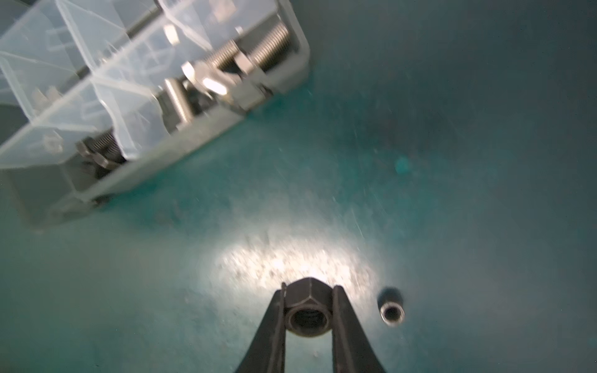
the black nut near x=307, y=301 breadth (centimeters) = 1.8
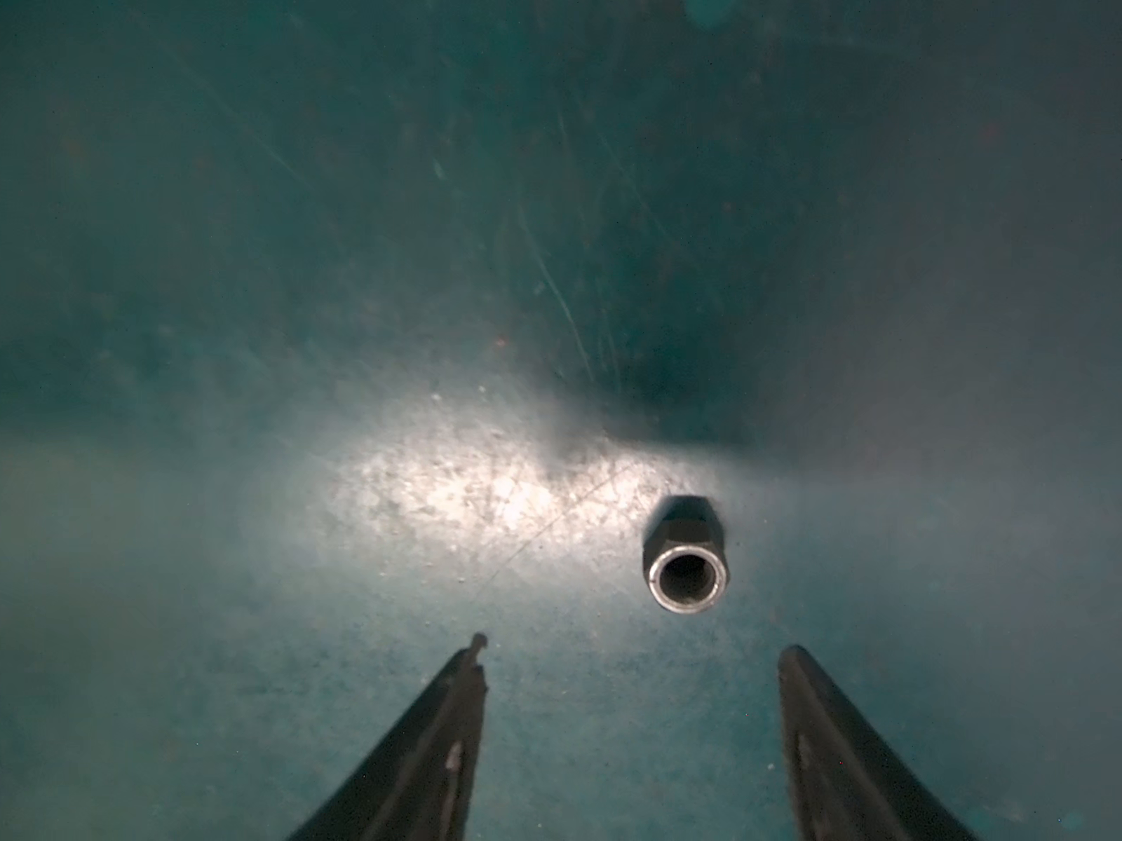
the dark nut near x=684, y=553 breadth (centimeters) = 2.2
